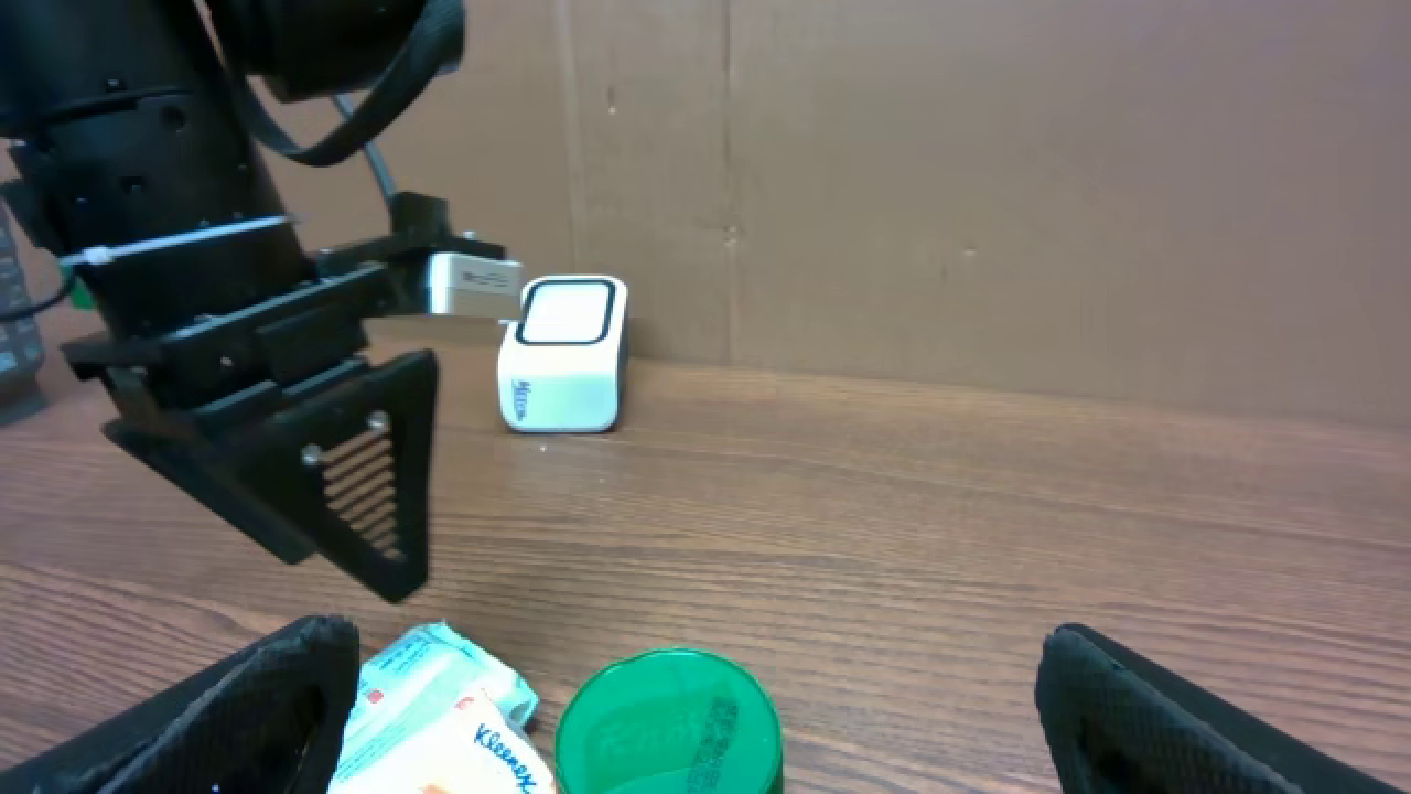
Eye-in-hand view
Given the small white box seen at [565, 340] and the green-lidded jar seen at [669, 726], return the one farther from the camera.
The small white box.
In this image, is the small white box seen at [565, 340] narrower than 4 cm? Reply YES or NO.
NO.
